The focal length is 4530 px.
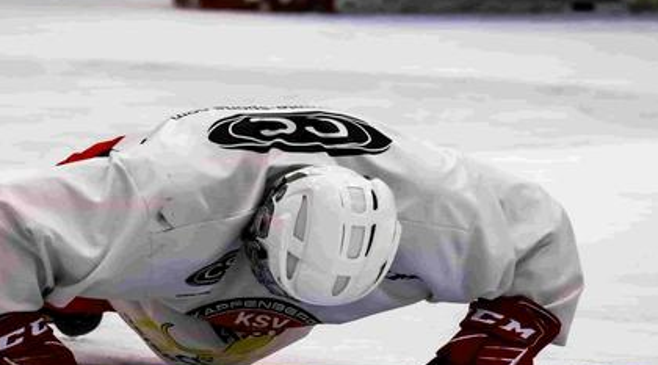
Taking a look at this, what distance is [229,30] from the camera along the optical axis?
29198mm

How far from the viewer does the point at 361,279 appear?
303 inches

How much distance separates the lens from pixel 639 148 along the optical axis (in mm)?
17135

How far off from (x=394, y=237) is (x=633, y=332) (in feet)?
7.76

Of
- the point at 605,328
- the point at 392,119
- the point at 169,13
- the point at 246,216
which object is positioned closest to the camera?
the point at 246,216

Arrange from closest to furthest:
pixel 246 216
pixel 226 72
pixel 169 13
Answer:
pixel 246 216 < pixel 226 72 < pixel 169 13

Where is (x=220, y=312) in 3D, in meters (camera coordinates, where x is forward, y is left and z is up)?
(8.45, 0.20, -0.24)

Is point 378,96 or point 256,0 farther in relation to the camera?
point 256,0

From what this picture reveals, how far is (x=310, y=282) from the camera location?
25.2 feet

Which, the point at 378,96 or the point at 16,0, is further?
the point at 16,0

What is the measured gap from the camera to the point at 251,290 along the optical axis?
8.34 meters

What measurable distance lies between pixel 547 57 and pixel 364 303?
17.0 m

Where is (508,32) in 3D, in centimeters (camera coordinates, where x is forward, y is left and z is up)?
(2938, -116, 97)

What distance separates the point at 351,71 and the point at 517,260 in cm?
1493

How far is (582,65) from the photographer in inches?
961

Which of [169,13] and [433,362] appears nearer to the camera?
[433,362]

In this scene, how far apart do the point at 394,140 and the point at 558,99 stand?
12585mm

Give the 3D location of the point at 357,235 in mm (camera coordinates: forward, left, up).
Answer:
(7599, -49, -89)

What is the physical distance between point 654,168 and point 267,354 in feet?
23.2

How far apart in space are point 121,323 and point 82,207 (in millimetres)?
2383

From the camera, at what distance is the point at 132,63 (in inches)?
944

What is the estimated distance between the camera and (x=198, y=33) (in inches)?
1117

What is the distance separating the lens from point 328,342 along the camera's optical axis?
9747mm
